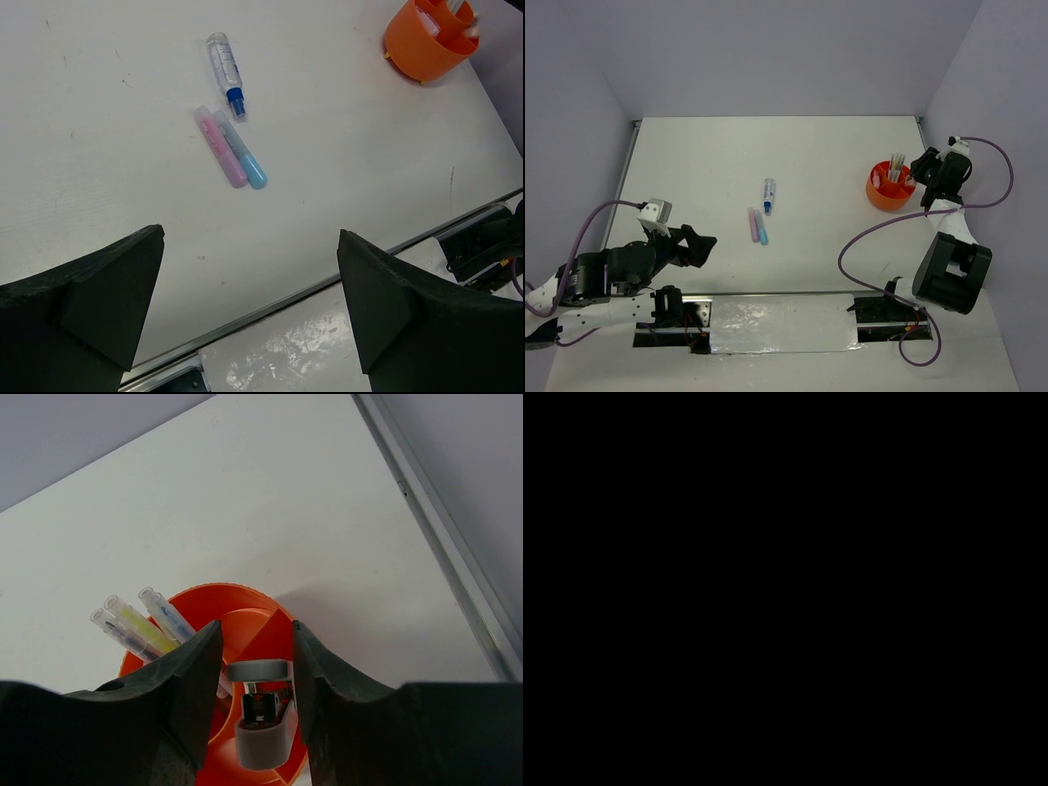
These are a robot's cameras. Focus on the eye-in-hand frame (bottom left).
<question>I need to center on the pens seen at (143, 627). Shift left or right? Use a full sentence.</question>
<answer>Measured against the claw, the pens seen at (143, 627) lies left.</answer>
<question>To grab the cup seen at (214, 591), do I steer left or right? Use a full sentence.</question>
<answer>Relative to the end effector, the cup seen at (214, 591) falls on the left.</answer>
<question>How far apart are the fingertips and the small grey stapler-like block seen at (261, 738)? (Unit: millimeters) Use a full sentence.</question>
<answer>Distance from the claw tips to the small grey stapler-like block seen at (261, 738) is estimated at 47 mm.</answer>
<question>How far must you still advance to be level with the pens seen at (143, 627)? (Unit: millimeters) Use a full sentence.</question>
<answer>Along the tool axis, the pens seen at (143, 627) sits beyond the tool tip by 10 mm.</answer>
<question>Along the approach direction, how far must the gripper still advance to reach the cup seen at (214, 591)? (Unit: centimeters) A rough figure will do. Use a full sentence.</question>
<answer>The remaining forward travel before the fingers are even with the cup seen at (214, 591) is 7 cm.</answer>
